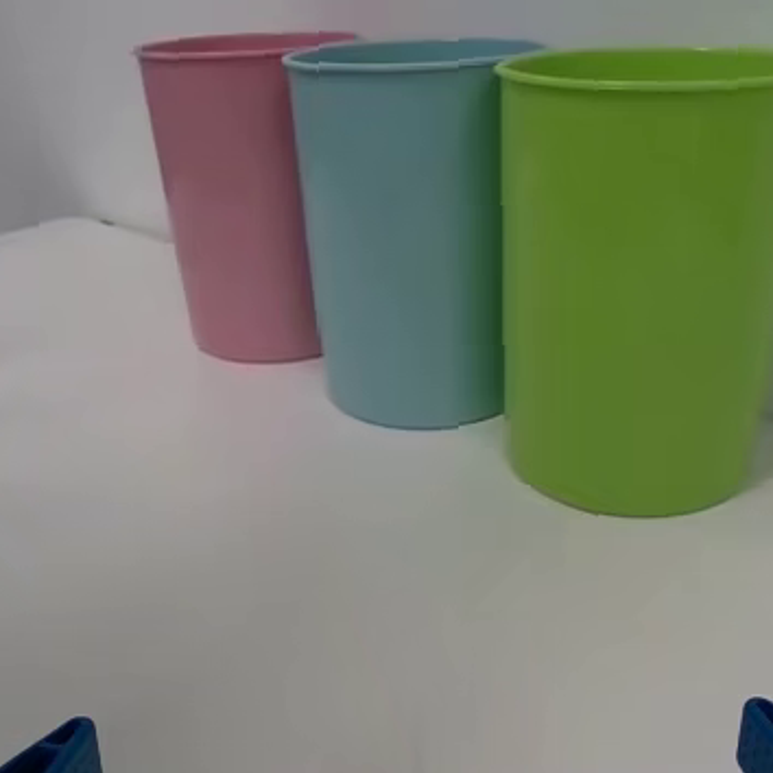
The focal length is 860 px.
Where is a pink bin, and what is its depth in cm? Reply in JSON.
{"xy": [241, 197], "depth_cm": 60.8}
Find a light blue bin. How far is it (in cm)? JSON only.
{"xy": [411, 230], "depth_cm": 50.5}
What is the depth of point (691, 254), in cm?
39.8
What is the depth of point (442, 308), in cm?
53.3
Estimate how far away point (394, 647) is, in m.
0.396
